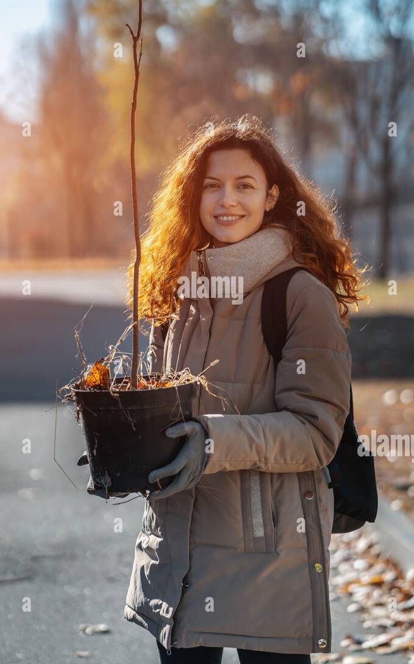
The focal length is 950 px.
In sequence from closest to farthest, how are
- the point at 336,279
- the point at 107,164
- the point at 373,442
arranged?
the point at 336,279 < the point at 373,442 < the point at 107,164

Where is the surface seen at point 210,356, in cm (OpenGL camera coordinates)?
(1, -7, -276)

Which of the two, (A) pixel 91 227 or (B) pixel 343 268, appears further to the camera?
(A) pixel 91 227

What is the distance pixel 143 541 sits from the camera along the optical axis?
113 inches

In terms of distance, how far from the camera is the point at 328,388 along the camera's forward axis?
2.63 metres

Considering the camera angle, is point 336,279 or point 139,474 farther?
point 336,279

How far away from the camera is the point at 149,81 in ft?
105

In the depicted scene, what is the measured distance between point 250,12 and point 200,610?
28.9 metres

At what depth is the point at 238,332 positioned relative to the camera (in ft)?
9.02

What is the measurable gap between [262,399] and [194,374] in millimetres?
207

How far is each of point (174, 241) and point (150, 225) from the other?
11.3 inches

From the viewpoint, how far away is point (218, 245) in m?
3.07

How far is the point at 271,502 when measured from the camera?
8.75 feet

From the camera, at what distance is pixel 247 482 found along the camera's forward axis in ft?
8.79

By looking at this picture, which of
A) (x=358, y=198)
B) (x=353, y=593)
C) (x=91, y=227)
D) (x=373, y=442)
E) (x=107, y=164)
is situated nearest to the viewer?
(x=353, y=593)

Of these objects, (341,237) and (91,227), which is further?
(91,227)

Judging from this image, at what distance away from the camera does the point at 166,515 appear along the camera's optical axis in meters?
2.75

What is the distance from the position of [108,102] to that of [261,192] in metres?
32.3

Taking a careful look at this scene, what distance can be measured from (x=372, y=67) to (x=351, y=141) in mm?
4229

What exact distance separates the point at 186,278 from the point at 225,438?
605 mm

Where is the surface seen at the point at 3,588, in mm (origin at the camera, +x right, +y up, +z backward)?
(-1109, -1403, -5222)

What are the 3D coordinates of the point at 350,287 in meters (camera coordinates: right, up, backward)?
(0.45, 0.14, -3.01)

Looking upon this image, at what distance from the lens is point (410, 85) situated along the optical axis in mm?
29670
